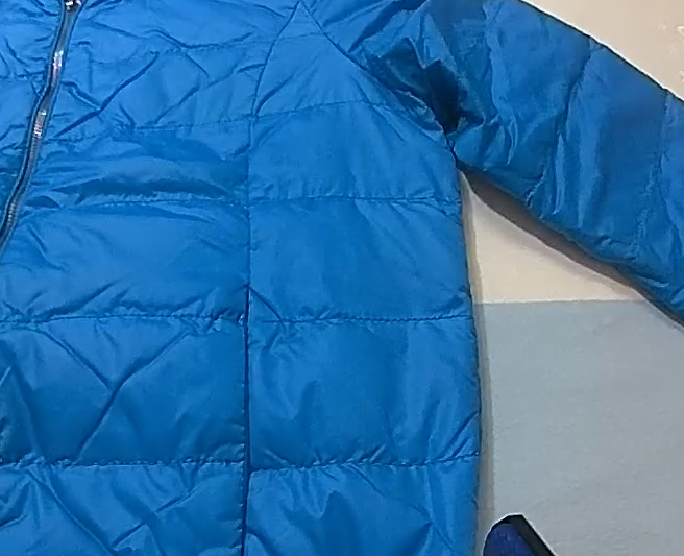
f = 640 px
Given 15 cm, is the spot at (4, 87) nearer the camera than that?
no
How long would a straight line from the spot at (4, 87) to the spot at (507, 236) be, in centimetres? Answer in a sentence.
Going straight from the spot at (4, 87) to the spot at (507, 236) covers 30.2 cm.
The spot at (220, 290) closer than 49 cm to the lens?
yes
Which would the camera see as farther away: the spot at (360, 207) or the spot at (307, 28)? Answer in a sentence.
Given the spot at (360, 207) and the spot at (307, 28), the farther one from the lens is the spot at (307, 28).
